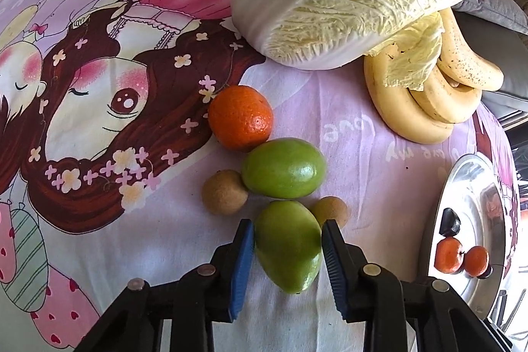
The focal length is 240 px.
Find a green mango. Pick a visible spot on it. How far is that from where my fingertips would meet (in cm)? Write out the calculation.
Where the fingertips would meet: pixel (285, 227), depth ≈ 13.1 cm
Green mango: pixel (283, 168), depth ≈ 12.2 cm
Ahead = object depth − fingertip depth = 12.2 − 13.1 = -0.9 cm
Right of the fingertips ≈ -0.1 cm
Down from the fingertips ≈ -3.4 cm
Distance = √(ahead² + right² + down²) = √((-0.9)² + (-0.1)² + (-3.4)²) = 3.5 cm
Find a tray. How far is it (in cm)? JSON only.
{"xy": [471, 192], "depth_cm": 24.0}
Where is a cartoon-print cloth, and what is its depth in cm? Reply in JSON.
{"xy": [109, 52], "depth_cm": 12.2}
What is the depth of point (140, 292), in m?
0.06
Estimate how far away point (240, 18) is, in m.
0.14
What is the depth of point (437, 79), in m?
0.16
